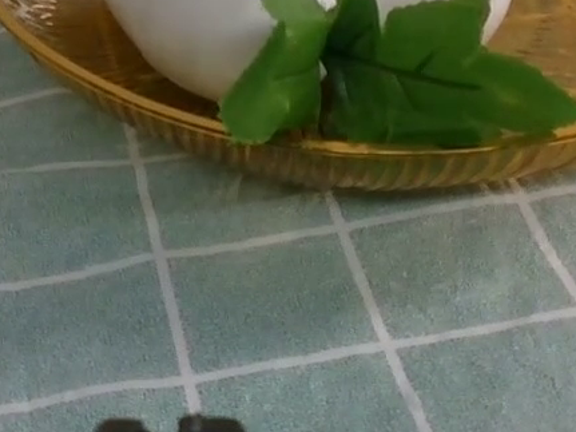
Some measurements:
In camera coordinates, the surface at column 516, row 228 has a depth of 317 mm.
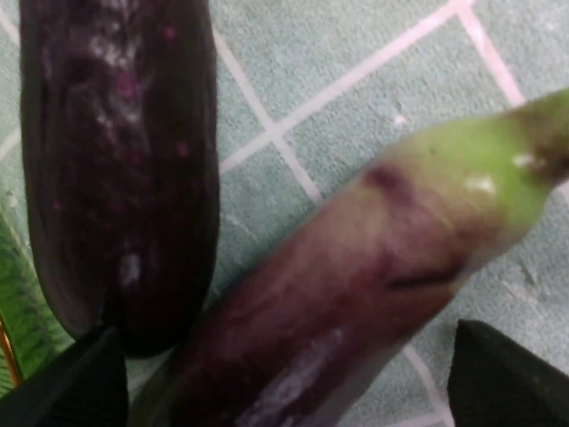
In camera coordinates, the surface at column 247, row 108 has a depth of 127 mm.
